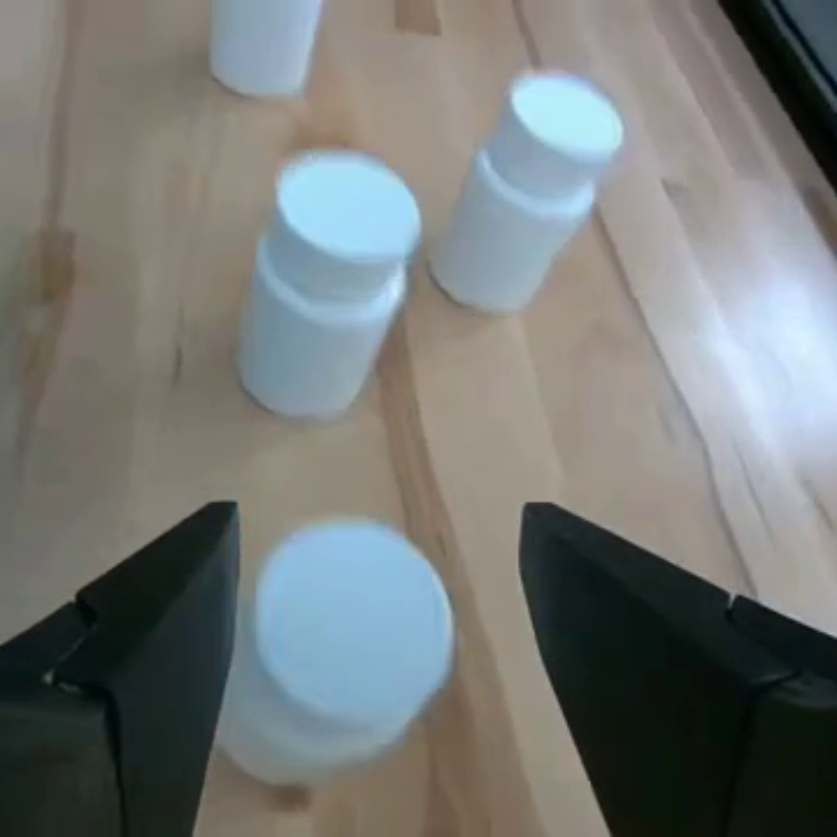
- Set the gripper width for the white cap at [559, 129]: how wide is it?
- About 3.4 cm across.
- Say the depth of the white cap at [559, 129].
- 21.6 cm, roughly.
